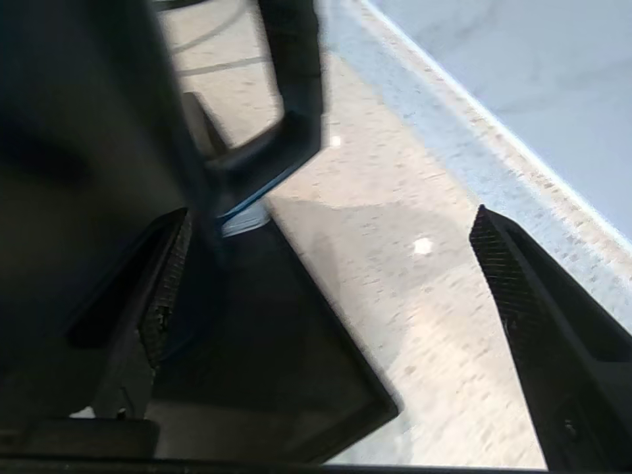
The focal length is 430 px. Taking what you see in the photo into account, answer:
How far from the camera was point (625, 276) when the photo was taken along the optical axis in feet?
0.752

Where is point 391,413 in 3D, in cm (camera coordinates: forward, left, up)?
(20.6, -3.6, -8.5)

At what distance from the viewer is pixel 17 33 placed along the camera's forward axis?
92mm

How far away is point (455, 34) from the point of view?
26.5 centimetres

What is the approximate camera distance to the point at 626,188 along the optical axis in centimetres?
21.8

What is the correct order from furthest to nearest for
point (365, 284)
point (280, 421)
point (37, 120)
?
point (365, 284), point (280, 421), point (37, 120)

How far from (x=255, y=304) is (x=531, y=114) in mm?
188

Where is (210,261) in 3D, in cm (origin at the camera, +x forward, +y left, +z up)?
(21.0, 5.2, -1.2)

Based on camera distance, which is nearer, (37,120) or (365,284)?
(37,120)

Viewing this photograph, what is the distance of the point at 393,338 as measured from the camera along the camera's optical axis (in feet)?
0.767

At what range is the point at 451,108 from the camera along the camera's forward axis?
275 millimetres

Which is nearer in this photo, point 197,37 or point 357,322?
point 357,322

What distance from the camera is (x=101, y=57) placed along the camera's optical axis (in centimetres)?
10.8

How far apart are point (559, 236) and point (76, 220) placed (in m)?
0.248

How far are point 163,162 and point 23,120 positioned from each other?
4.6 cm

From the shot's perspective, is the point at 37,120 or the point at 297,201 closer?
the point at 37,120

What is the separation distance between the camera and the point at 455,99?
0.276 m

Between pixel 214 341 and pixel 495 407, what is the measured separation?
148 millimetres

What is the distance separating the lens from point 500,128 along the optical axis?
26.4cm

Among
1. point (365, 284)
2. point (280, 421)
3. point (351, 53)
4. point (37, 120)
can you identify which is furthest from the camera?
point (351, 53)

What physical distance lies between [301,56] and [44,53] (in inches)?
3.63

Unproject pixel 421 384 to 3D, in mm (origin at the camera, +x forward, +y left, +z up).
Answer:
(222, -55, -76)

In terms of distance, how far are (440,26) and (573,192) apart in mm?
130
